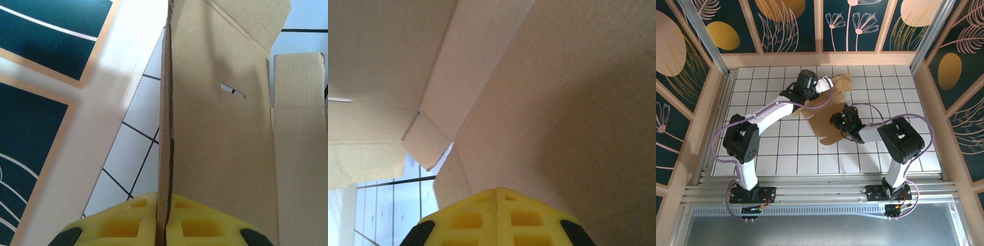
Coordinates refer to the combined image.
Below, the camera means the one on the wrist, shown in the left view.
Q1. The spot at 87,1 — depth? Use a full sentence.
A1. Seen from the camera, the spot at 87,1 lies at a depth of 0.342 m.

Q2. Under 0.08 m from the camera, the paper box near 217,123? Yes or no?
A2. no

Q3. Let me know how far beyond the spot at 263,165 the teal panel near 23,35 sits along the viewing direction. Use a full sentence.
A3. The additional distance from the camera to the teal panel near 23,35, beyond the spot at 263,165, is 0.102 m.

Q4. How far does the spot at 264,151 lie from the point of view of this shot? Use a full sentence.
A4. The distance between the lens and the spot at 264,151 is 0.205 m.

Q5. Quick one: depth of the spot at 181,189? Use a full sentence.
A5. Along the camera's viewing axis, the spot at 181,189 is 0.139 m out.

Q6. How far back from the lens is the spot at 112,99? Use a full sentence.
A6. The spot at 112,99 appears at a camera distance of 0.423 m.

